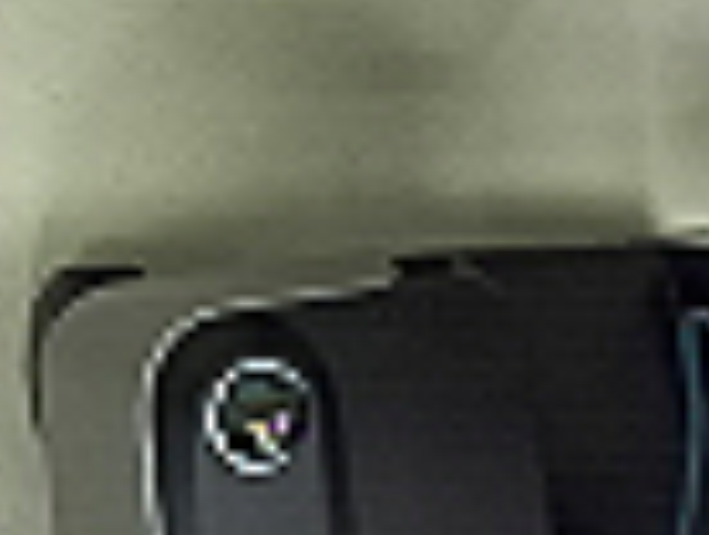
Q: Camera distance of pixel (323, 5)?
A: 816 millimeters
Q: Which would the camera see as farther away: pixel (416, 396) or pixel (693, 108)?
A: pixel (693, 108)
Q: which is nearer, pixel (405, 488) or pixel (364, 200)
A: pixel (405, 488)
